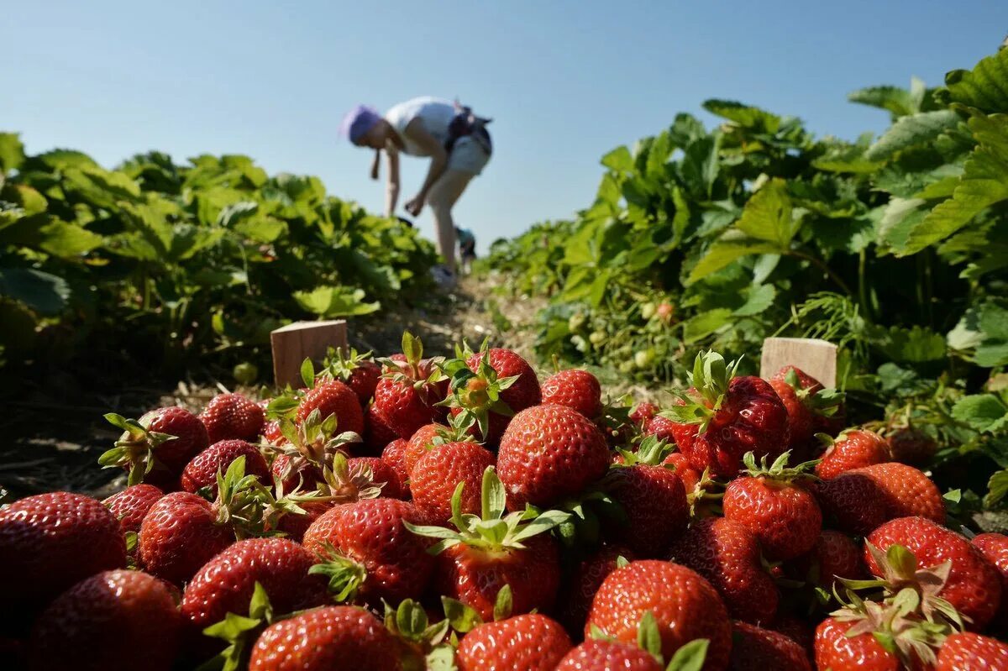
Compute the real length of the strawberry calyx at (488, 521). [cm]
4.6

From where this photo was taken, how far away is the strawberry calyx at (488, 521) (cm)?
23.5

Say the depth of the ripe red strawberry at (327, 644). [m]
0.203

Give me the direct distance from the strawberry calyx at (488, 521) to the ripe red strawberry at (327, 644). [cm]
5.6

